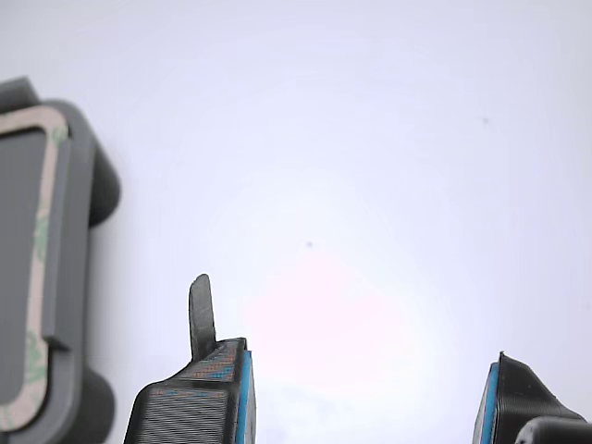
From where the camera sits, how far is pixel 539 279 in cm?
29.2

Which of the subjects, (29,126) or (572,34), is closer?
(29,126)

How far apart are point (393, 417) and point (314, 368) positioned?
4.2 centimetres

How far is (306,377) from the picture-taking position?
28.0 centimetres

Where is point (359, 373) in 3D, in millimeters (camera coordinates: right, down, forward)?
(23, 61, 279)

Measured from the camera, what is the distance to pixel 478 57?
0.351 m

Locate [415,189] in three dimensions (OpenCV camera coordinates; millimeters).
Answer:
(55, -24, 316)

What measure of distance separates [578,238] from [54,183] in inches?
9.98

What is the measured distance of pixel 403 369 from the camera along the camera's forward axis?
0.279 meters

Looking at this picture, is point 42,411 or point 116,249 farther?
point 116,249

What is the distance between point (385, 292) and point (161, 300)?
0.107 m

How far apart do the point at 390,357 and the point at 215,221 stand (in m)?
0.109

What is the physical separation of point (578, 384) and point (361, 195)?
145 mm

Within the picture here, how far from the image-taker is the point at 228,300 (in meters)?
0.298

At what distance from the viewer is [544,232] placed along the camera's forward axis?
30.2 cm

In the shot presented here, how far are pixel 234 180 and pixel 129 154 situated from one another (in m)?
0.064

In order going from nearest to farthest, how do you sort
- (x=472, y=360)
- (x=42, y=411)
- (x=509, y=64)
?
(x=42, y=411) < (x=472, y=360) < (x=509, y=64)

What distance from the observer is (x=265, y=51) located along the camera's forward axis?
361mm

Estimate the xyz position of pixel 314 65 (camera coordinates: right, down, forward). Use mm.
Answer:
(5, -98, 354)

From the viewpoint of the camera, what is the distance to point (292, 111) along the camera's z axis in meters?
0.341

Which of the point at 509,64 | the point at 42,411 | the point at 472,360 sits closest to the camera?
the point at 42,411

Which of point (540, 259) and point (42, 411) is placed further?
point (540, 259)

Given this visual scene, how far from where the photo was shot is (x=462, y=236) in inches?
11.98
